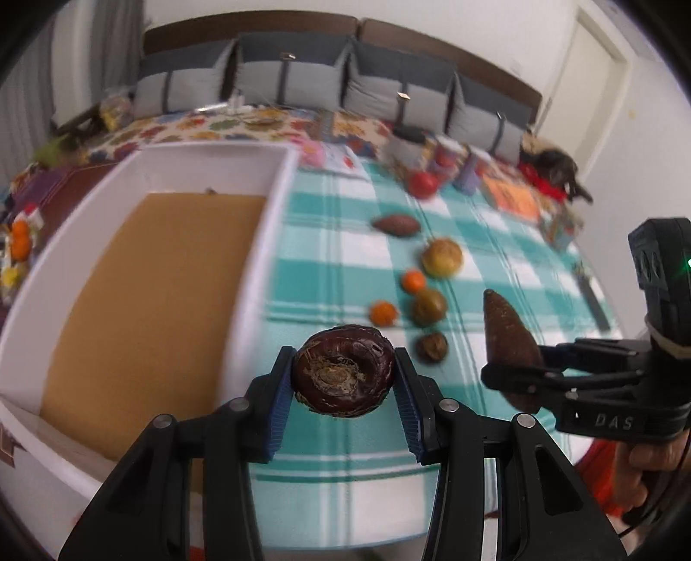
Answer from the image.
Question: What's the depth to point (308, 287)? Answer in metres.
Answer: 0.343

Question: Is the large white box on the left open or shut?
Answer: Open

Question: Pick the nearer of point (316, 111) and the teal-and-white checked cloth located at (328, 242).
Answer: teal-and-white checked cloth located at (328, 242)

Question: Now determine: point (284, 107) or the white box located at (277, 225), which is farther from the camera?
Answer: point (284, 107)

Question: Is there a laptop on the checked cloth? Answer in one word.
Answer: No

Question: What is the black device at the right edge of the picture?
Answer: It is another gripper, marked with the letters DAS.

